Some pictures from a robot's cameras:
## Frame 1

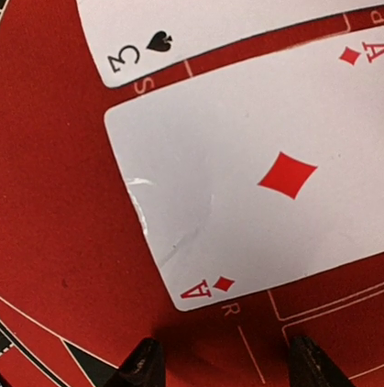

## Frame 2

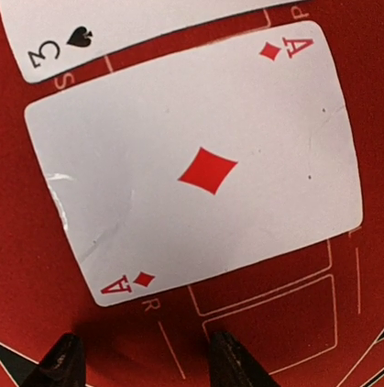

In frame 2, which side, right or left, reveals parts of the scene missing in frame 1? right
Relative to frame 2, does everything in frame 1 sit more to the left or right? right
